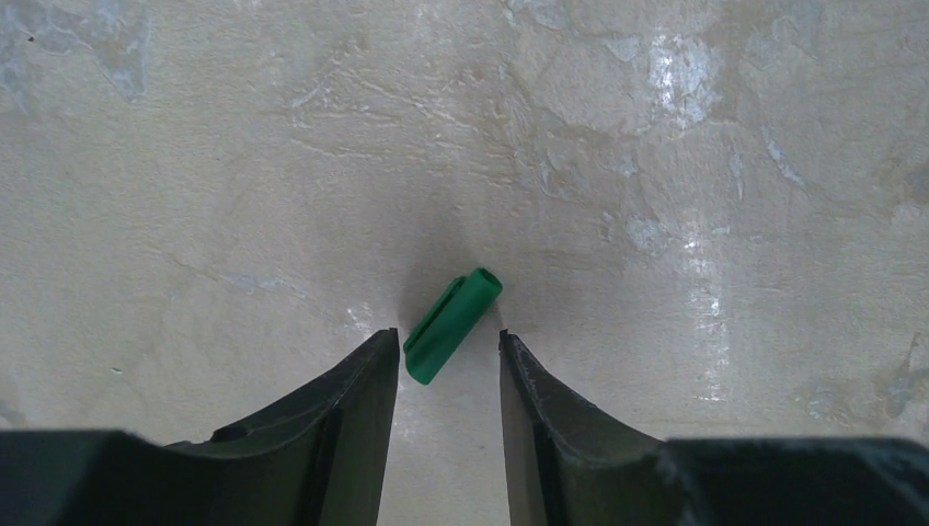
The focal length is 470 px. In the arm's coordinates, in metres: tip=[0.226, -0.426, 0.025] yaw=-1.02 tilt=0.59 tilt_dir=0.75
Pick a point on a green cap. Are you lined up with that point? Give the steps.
Green cap: at (462, 304)
Going straight down, the gripper lands at: (448, 339)
Error right in the image ≈ 0.004 m
Error up in the image ≈ 0.013 m
Image right, in the arm's axes = (cos(yaw), sin(yaw)) = (cos(-1.02), sin(-1.02)) = (0.523, -0.852)
Image up, in the arm's axes = (-sin(yaw), cos(yaw)) = (0.852, 0.523)
Move = error right × image right + error up × image up = 0.004 × (0.523, -0.852) + 0.013 × (0.852, 0.523) = (0.013, 0.003) m
Goal = tip + move = (0.226, -0.426) + (0.013, 0.003) = (0.239, -0.423) m
Length of the move = √(0.013² + 0.003²) = 0.013 m
Lined up (within 0.02 m)? 0.013 < 0.02, so yes
